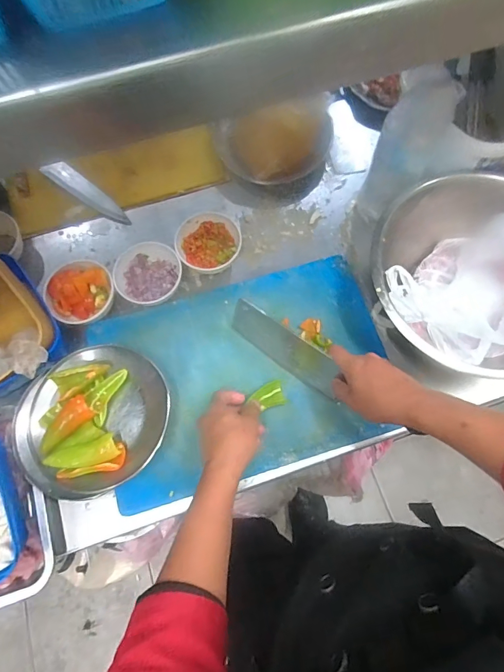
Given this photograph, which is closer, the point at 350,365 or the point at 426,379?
the point at 350,365

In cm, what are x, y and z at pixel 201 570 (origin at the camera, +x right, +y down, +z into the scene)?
(-4.9, 22.7, 39.0)

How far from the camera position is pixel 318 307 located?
649 mm

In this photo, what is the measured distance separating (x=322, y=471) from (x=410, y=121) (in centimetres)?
64.1

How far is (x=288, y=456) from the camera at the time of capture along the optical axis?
1.928 feet

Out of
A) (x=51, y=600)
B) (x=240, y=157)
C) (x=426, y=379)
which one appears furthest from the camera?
(x=51, y=600)

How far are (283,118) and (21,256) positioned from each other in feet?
1.687

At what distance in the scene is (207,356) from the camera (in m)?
0.636

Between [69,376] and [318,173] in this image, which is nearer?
[69,376]

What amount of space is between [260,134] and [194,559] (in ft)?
2.231

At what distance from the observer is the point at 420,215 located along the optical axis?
0.691 metres

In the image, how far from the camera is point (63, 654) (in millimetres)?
1290

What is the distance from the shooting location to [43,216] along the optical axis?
72.6cm

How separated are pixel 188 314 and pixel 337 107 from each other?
0.662 metres

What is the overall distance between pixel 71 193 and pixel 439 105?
0.610 meters

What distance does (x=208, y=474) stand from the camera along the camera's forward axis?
44.8 cm

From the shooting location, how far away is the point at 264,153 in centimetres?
73.1

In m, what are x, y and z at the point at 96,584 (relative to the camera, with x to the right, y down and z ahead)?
(-0.328, 0.525, 0.851)

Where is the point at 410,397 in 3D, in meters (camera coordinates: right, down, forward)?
(0.178, 0.069, 0.451)

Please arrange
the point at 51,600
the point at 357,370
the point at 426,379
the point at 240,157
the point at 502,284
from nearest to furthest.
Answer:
the point at 357,370, the point at 502,284, the point at 426,379, the point at 240,157, the point at 51,600

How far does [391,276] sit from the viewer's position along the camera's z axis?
0.631m

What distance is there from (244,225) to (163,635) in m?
0.595

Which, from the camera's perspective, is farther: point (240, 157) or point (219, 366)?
point (240, 157)
